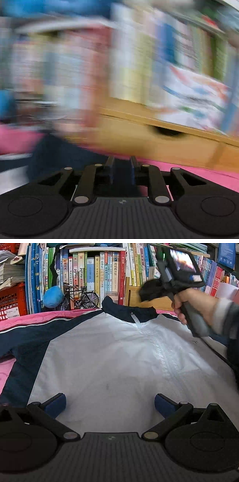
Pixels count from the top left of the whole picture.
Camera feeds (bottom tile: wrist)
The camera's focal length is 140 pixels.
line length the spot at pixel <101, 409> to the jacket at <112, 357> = 0.090 meters
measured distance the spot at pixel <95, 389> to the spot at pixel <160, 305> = 0.452 meters
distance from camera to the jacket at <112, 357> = 0.207 meters
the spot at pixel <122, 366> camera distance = 0.193 meters
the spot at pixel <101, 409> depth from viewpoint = 0.138 meters
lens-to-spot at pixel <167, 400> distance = 0.112 meters
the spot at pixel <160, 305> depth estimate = 0.482 meters
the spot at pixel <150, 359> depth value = 0.209 meters
